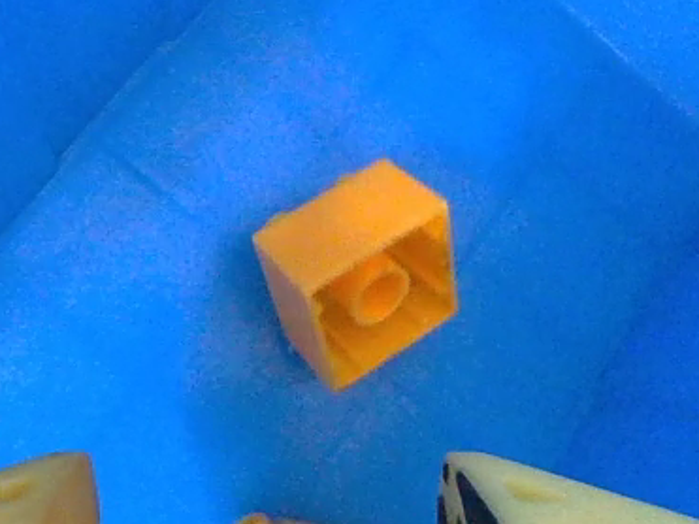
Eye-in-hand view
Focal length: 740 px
If I'm looking through this camera, how far away is the square orange brick @ [358, 270]? A rough figure will do. Answer in a sentence.
The camera is 135mm from the square orange brick @ [358, 270].

which is deeper point [464, 270] or point [53, 198]
Answer in a sentence.
Point [464, 270] lies farther out.

What is the distance between the camera and point [55, 49]? A rough figure will do. Tell me briefly.
Looks like 101mm.

